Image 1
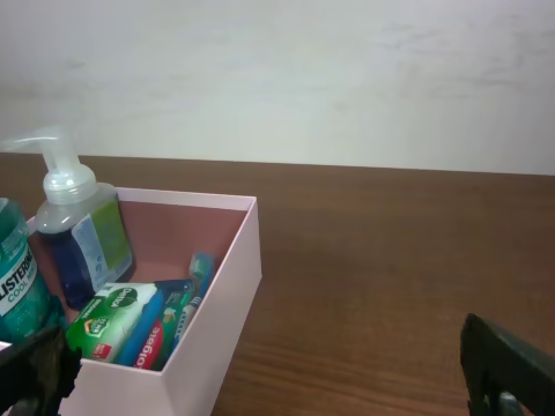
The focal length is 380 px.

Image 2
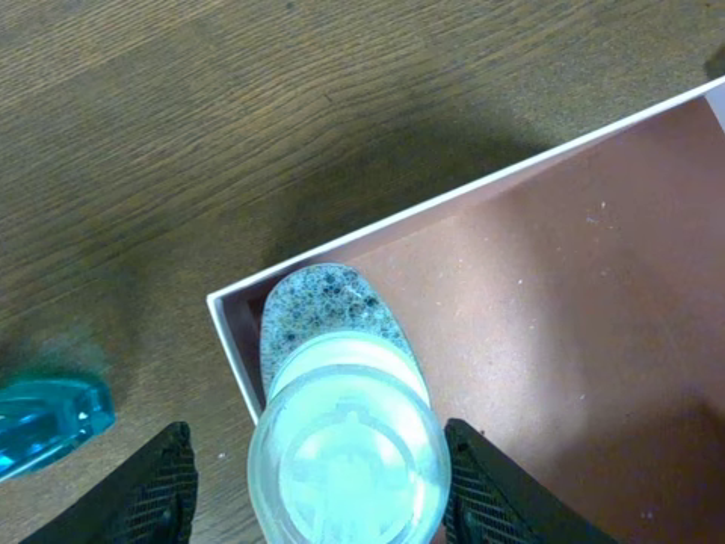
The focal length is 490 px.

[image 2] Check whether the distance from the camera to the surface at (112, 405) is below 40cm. yes
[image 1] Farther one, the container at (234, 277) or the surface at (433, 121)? the surface at (433, 121)
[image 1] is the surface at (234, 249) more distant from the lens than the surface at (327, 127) no
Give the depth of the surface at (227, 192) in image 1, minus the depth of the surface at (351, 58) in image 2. 29.6cm
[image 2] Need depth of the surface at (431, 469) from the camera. 8.1cm
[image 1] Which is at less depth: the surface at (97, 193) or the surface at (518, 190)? the surface at (97, 193)
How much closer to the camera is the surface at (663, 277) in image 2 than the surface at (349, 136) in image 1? 34.4cm
